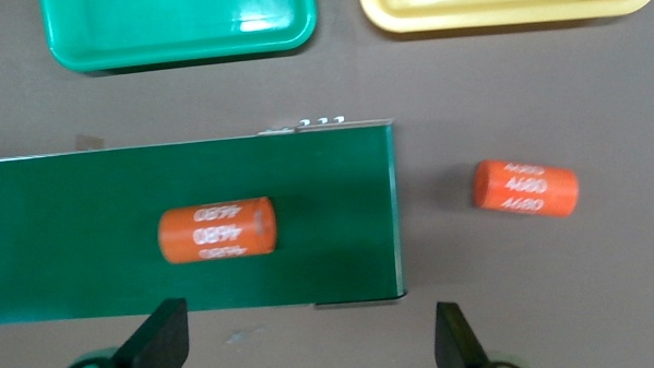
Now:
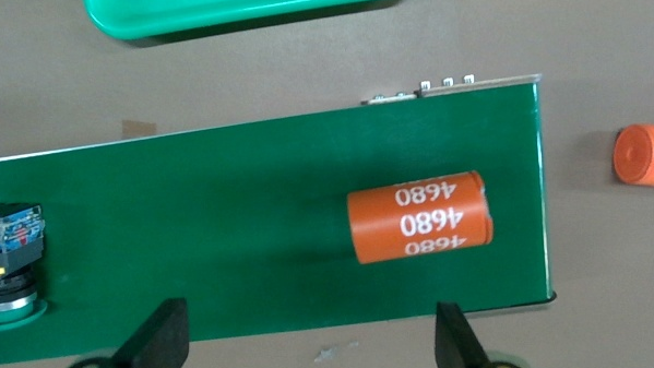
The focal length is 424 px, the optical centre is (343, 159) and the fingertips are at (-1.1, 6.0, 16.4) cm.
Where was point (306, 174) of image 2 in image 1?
[211, 187]
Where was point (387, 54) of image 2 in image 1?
[291, 92]
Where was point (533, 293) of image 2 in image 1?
[386, 290]
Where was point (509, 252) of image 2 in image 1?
[370, 257]
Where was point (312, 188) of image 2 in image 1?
[216, 198]
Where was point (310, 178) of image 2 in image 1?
[215, 190]
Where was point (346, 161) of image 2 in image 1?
[242, 178]
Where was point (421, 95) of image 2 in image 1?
[298, 131]
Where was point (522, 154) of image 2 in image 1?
[377, 181]
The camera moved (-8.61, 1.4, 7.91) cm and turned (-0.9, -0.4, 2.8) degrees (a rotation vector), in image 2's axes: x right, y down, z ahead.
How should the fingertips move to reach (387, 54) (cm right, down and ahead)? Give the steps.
Match in image 1: (291, 92)
Lens distortion: small
Without the rotation = (291, 92) rotated by (0.9, 0.4, -2.8) degrees = (290, 88)
Shift in x = 290 − 387 = -97 px
Pixels from centre = 290 − 343 = -53 px
Depth = (focal length × move right − pixels from centre × move ahead) ÷ shift = (424 × (-8.61) − (-53) × 7.91) ÷ (-97) = (-3650.64 − (-419.23)) ÷ (-97) = -3231.41 ÷ (-97) = 33.3 cm
Right of the camera = (x − centre x) × depth ÷ focal length = (387 − 343) × 33.3 ÷ 424 = 3.5 cm
Down from the camera = (y − centre y) × depth ÷ focal length = (54 − 159) × 33.3 ÷ 424 = -8.2 cm
From the fingertips = (right, down, depth) − fingertips = (3.5, -8.2, 33.3) − (-1.1, 6.0, 16.4) = (4.6, -14.2, 16.9) cm
Would the fingertips close on that exact spot? no
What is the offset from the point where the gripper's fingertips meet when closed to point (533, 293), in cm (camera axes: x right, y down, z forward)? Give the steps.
Match in image 1: (386, 290)
Lens distortion: small
Without the rotation = (386, 290) rotated by (0.9, 0.4, -2.8) degrees = (395, 281)
Shift in x = 395 − 533 = -138 px
Pixels from centre = 395 − 343 = 52 px
Depth = (focal length × move right − pixels from centre × move ahead) ÷ shift = (424 × (-8.61) − 52 × 7.91) ÷ (-138) = (-3650.64 − 411.32) ÷ (-138) = -4061.96 ÷ (-138) = 29.4 cm
Right of the camera ≈ 13.3 cm
Down from the camera ≈ 9.4 cm
From the fingertips = (right, down, depth) − fingertips = (13.3, 9.4, 29.4) − (-1.1, 6.0, 16.4) = (14.4, 3.4, 13.0) cm
Would the fingertips close on that exact spot? no
